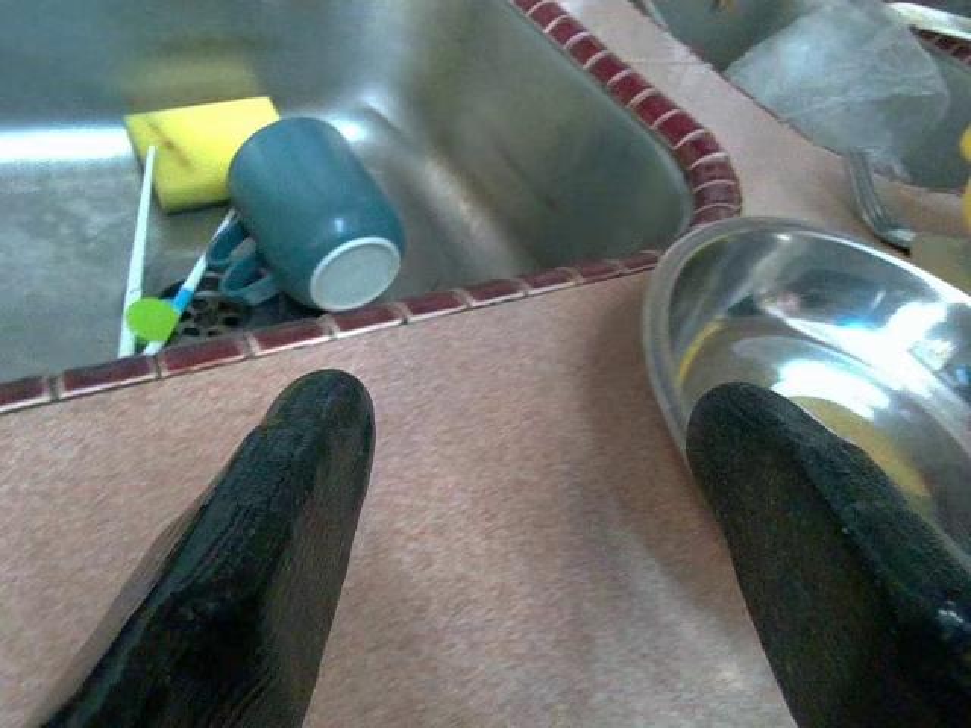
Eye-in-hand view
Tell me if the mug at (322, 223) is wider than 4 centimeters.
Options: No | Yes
Yes
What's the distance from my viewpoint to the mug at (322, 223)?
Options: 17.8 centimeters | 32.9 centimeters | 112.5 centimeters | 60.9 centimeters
32.9 centimeters
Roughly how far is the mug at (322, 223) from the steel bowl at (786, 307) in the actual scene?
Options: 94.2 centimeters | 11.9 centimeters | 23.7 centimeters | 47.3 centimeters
23.7 centimeters
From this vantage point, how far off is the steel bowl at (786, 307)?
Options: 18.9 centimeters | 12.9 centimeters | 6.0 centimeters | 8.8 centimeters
18.9 centimeters
